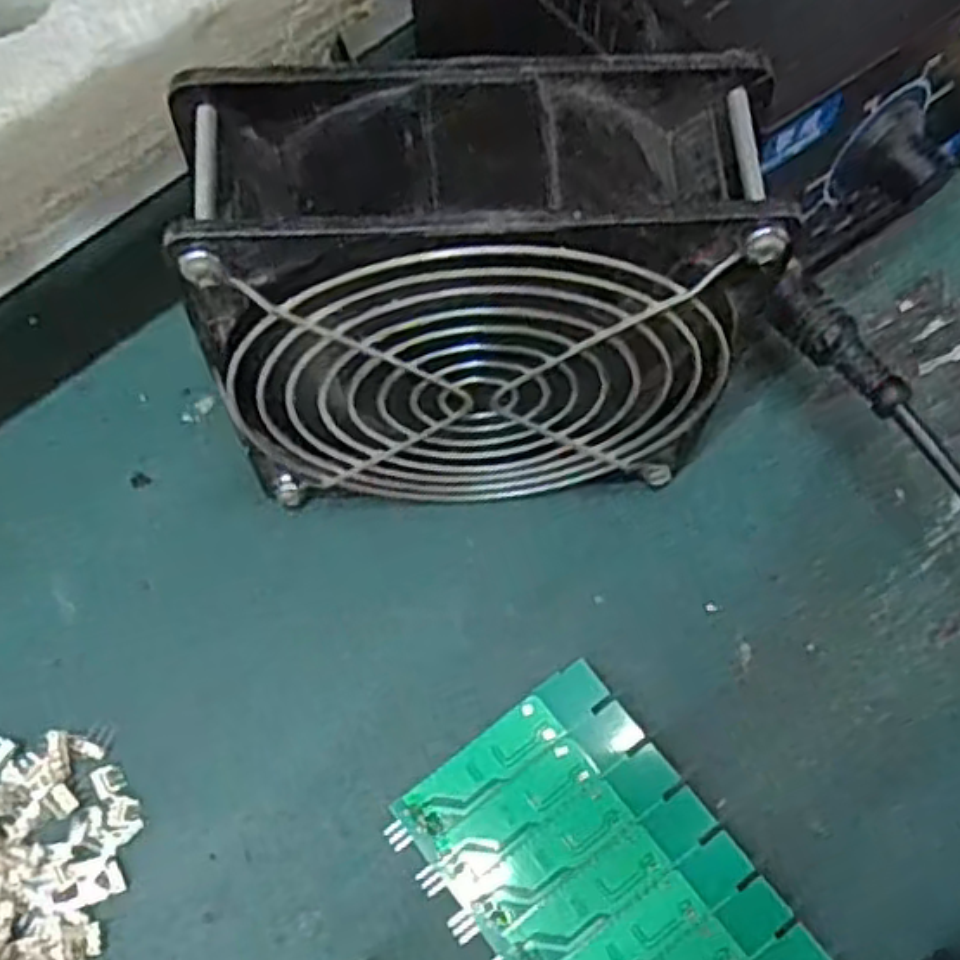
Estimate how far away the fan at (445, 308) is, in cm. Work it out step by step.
Opposite edges: (166, 247), (785, 247)
Physical span ≈ 14.8 cm
Span in the image = 785 - 166 = 619 px
Focal length ≈ 1010 px
Distance from the camera = focal length · physical span / span in the image = 1010 · 14.8 / 619 = 24.1 cm
